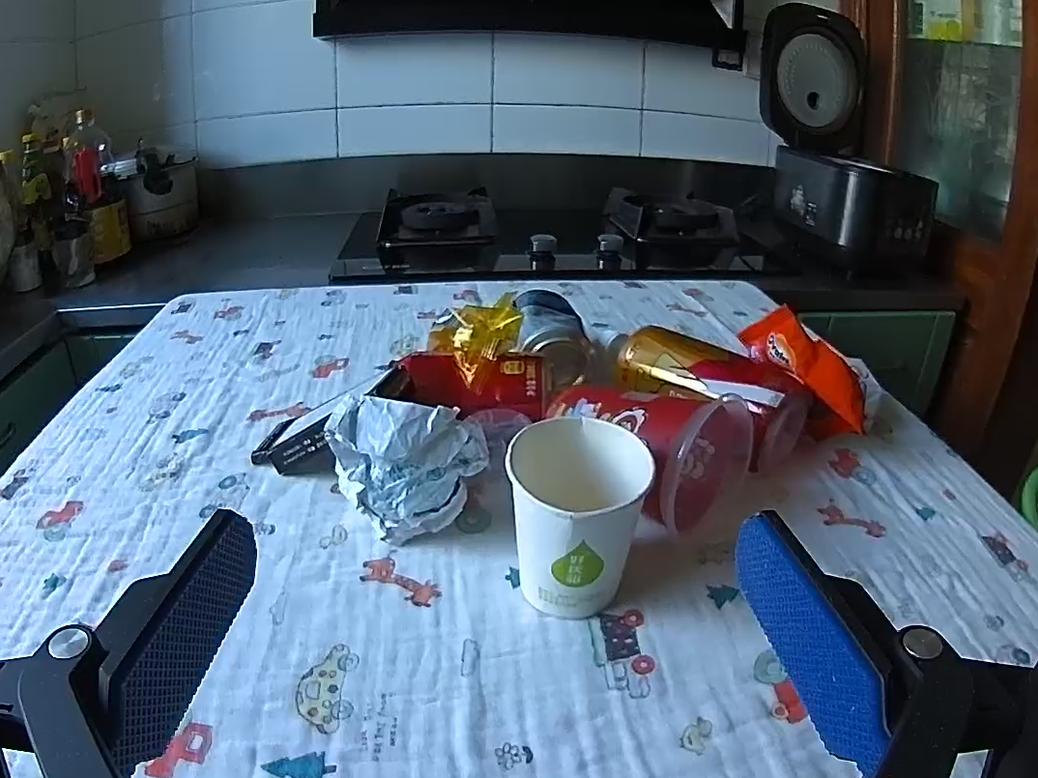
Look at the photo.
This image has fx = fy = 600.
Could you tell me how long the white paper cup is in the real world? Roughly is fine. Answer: 100mm
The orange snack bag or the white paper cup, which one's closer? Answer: The white paper cup
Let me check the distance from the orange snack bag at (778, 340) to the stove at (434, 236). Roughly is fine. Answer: 684mm
